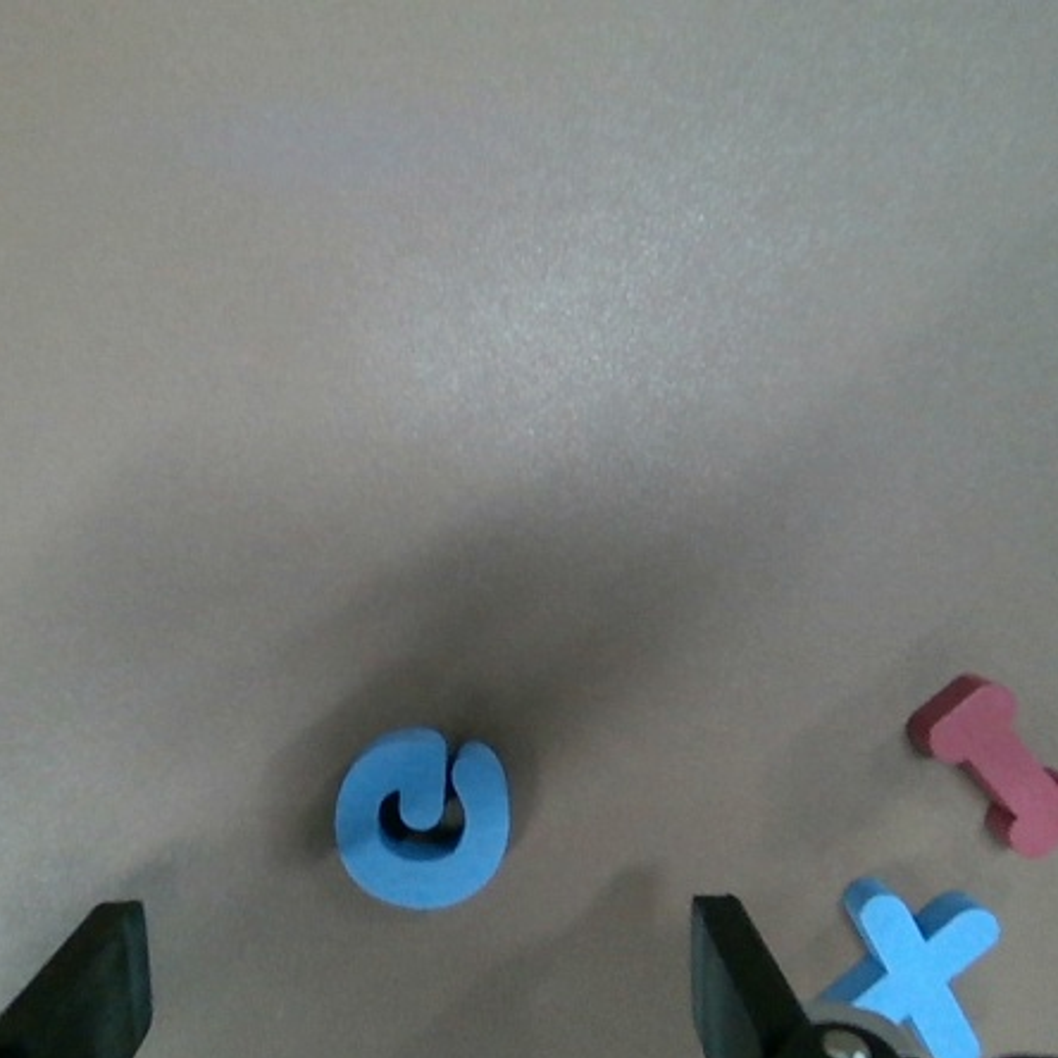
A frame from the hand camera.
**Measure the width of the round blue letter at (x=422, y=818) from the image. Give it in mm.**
32 mm

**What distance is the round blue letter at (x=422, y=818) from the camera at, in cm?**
16.5 cm

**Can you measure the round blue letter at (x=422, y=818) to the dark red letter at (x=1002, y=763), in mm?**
103 mm

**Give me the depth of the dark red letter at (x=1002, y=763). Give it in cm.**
16.1 cm

